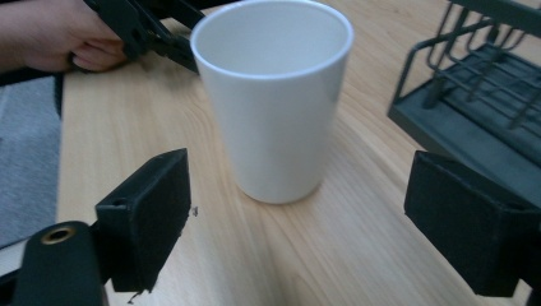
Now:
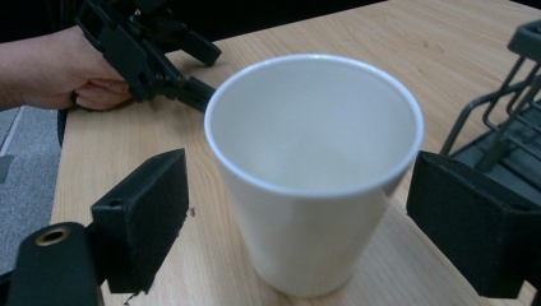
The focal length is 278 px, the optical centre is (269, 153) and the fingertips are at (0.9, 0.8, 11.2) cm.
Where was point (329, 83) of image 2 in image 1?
[288, 21]
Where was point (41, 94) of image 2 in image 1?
[40, 55]
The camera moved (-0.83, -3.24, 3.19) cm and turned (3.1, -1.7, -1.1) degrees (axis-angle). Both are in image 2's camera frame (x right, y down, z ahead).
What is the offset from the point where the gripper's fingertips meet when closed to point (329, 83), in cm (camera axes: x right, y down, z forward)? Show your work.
Match in image 1: (288, 21)
Lens distortion: small
With the camera's turn undone = (288, 21) rotated by (-3.1, 1.7, 1.1) degrees = (298, 39)
Disparity in y = 39 − 83 = -44 px
Pixels from centre = 39 − 153 = -114 px
Depth = (focal length × move down − pixels from centre × move ahead) / disparity = (278 × (-3.24) − (-114) × 3.19) / (-44) = (-900.72 − (-363.66)) / (-44) = -537.06 / (-44) = 12.2 cm
Right of the camera = (x − centre x) × depth / focal length = (329 − 269) × 12.2 / 278 = 2.6 cm
Down from the camera = (y − centre y) × depth / focal length = (83 − 153) × 12.2 / 278 = -3.1 cm
From the fingertips = (right, down, depth) − fingertips = (2.6, -3.1, 12.2) − (0.9, 0.8, 11.2) = (1.7, -3.9, 1.0) cm
Between the fingers? no
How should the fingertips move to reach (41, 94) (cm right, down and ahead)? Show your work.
Match in image 1: (40, 55)
Lens distortion: small, but the parallax is too slight for a reliable depth
Estimated depth ≈ 24.2 cm
Right of the camera ≈ -20.1 cm
Down from the camera ≈ -5.2 cm
From the fingertips = (right, down, depth) − fingertips = (-20.1, -5.2, 24.2) − (0.9, 0.8, 11.2) = (-21.0, -6.0, 13.0) cm
Between the fingers? no
